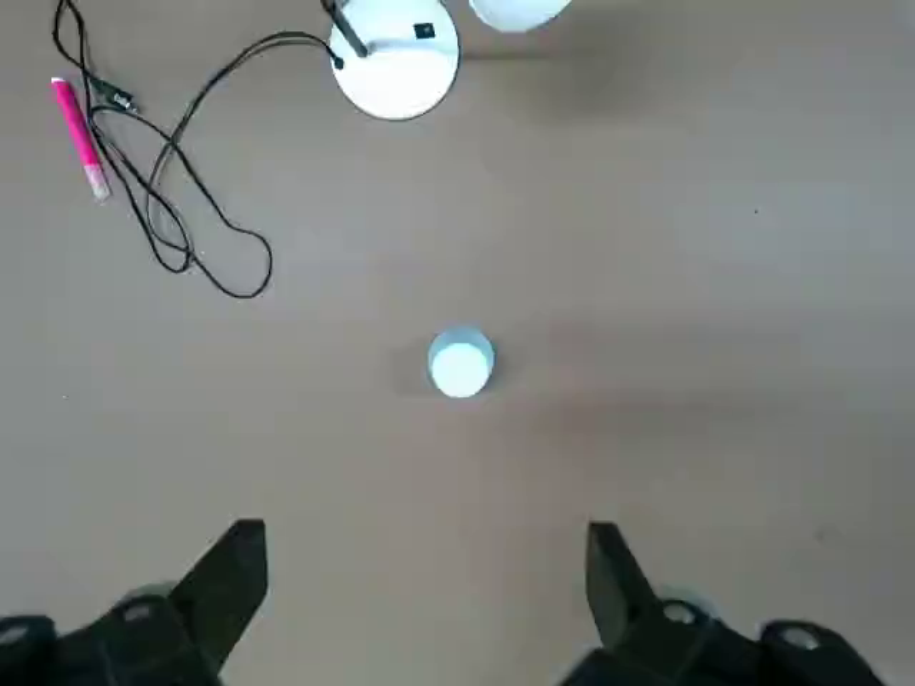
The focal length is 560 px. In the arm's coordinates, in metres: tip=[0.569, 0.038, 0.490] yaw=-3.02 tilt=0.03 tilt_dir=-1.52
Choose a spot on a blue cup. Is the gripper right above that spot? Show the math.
Blue cup: pixel (459, 362)
Spot straight below the gripper: (457, 362)
Error right in the image ~ 0.002 m
Error up in the image ~ 0.000 m
Image right, in the arm's axes = (cos(yaw), sin(yaw)) = (cos(-3.02), sin(-3.02)) = (-0.993, -0.121)
Image up, in the arm's axes = (-sin(yaw), cos(yaw)) = (0.121, -0.993)
Move = error right * image right + error up * image up = 0.002 * (-0.993, -0.121) + 0.000 * (0.121, -0.993) = (-0.002, 0.000) m
Goal = tip + move = (0.569, 0.038) + (-0.002, 0.000) = (0.567, 0.038) m
Length of the move = sqrt((-0.002)**2 + 0.000**2) = 0.002 m
Lined up (within 0.02 m)? 0.002 < 0.02, so yes
